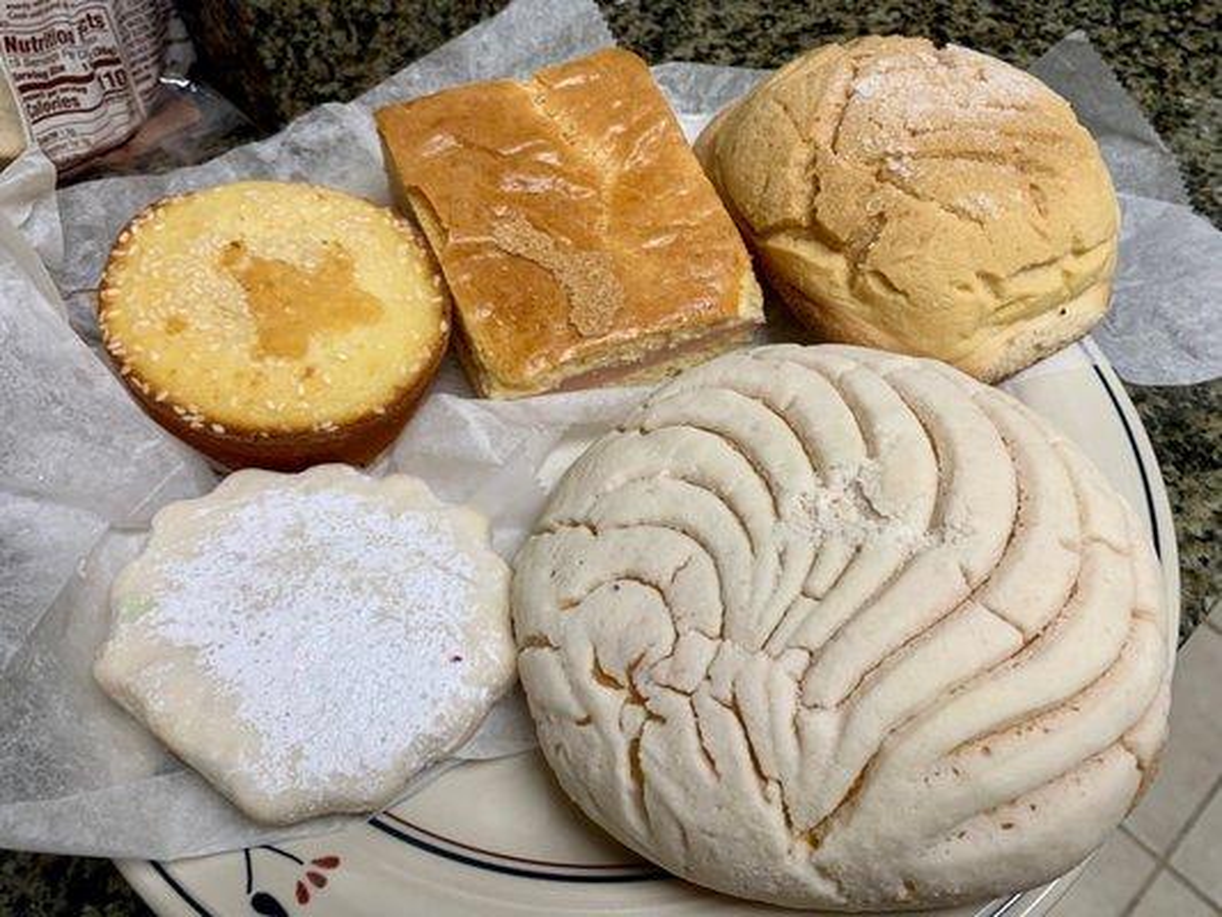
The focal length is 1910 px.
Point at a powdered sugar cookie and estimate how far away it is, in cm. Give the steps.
Position in the image: (310, 636)
Opposite edges: (99, 659), (507, 617)
Size in the image = √((507 - 99)² + (659 - 617)²) = 410 px
True size ≈ 9.0 cm
Depth = focal length · true size / size in the image = 1910 · 9.0 / 410 = 41.9 cm
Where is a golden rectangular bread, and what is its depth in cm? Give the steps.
Position in the image: (569, 228)
Opposite edges: (418, 99), (716, 351)
Size in the image = √((716 - 418)² + (351 - 99)²) = 390 px
True size ≈ 9.6 cm
Depth = focal length · true size / size in the image = 1910 · 9.6 / 390 = 47.0 cm
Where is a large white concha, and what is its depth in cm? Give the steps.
Position in the image: (842, 636)
Opposite edges: (517, 567), (1168, 700)
Size in the image = √((1168 - 517)² + (700 - 567)²) = 664 px
True size ≈ 13.8 cm
Depth = focal length · true size / size in the image = 1910 · 13.8 / 664 = 39.7 cm
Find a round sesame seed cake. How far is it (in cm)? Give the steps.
Position in the image: (273, 319)
Opposite edges: (99, 292), (443, 351)
Size in the image = √((443 - 99)² + (351 - 292)²) = 349 px
True size ≈ 8.3 cm
Depth = focal length · true size / size in the image = 1910 · 8.3 / 349 = 45.4 cm
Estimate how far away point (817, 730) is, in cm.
38.4
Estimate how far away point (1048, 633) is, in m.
0.392
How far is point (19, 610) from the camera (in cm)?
42.1
